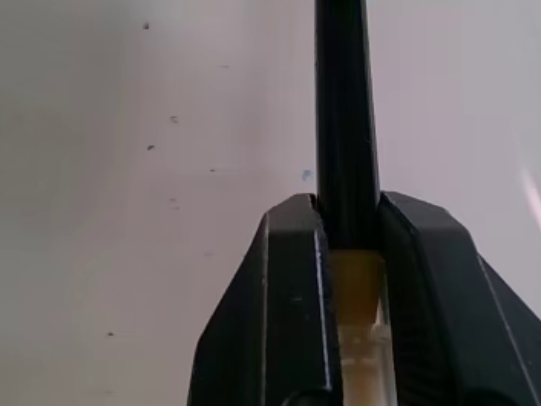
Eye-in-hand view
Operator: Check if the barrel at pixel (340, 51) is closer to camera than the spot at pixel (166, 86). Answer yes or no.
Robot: yes
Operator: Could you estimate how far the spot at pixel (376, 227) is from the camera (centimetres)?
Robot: 9.4
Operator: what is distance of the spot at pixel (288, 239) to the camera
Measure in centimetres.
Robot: 7.8
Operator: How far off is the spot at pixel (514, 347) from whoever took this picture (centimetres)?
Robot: 6.4
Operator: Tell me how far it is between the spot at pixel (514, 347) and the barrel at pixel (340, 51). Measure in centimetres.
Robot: 5.8
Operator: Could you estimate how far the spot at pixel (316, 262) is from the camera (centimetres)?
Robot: 7.3
